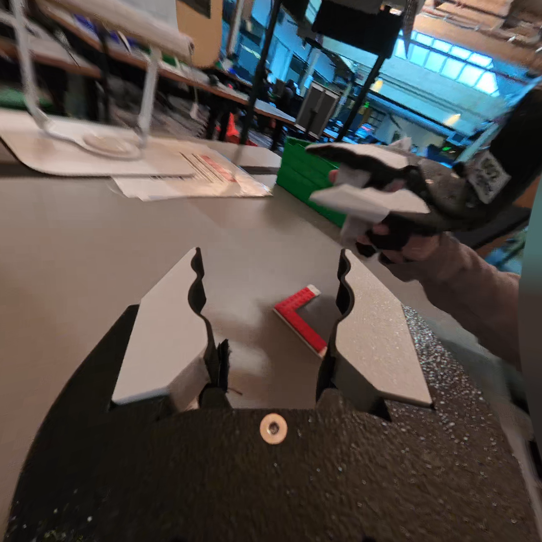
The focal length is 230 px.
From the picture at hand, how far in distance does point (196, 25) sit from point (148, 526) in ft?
1.674

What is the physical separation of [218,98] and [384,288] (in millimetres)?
2292

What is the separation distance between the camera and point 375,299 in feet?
0.301

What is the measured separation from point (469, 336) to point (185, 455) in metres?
0.471

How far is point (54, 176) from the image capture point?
0.871 ft

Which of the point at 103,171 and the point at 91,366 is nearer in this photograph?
the point at 91,366

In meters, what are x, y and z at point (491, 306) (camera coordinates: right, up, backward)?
(0.258, -0.042, -0.266)

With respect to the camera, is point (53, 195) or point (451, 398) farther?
point (53, 195)

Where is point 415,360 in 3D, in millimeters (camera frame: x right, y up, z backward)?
(44, -27, -69)

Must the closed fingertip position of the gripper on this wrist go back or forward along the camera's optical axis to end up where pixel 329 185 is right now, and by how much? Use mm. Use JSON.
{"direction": "forward", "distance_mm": 335}

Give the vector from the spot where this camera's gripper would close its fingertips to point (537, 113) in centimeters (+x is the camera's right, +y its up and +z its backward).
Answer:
(18.2, 9.3, -0.4)

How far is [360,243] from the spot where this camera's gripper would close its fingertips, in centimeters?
15.9

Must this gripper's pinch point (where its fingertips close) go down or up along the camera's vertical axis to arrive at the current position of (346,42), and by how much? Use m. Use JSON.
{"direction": "up", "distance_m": 0.575}

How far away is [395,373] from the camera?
0.214 ft

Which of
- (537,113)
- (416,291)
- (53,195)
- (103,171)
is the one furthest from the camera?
(416,291)

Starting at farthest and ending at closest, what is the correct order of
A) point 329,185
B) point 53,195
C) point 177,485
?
point 329,185
point 53,195
point 177,485

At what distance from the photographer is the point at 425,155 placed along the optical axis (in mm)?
4986

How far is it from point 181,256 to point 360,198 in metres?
0.189

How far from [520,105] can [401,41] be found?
7259mm

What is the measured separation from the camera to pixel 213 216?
1.113 ft

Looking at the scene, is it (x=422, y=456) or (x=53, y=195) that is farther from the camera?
(x=53, y=195)

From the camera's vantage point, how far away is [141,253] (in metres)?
0.233

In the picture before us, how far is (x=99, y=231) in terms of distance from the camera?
23.1 cm

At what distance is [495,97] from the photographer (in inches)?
182.80

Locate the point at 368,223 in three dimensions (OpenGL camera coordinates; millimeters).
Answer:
(92, 44, -214)

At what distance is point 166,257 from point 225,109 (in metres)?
2.159

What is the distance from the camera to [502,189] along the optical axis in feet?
0.620
